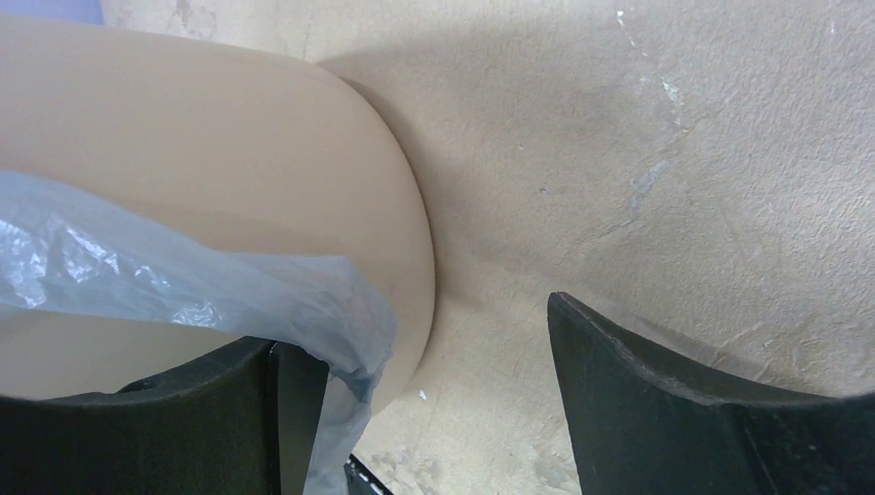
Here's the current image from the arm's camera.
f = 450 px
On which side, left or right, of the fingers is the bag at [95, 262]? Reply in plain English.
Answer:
The bag is positioned to the gripper's left.
